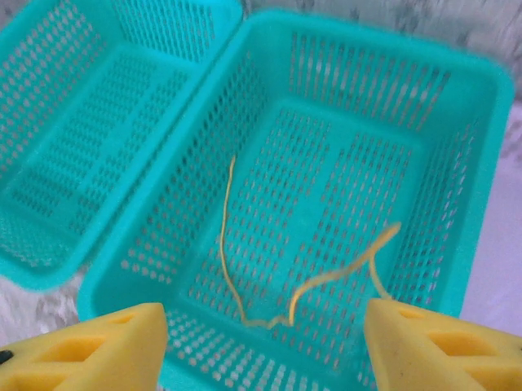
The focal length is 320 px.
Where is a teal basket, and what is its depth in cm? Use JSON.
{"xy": [360, 129], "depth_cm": 38.6}
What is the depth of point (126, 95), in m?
0.444
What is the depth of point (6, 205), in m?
0.395
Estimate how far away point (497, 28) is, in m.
0.302
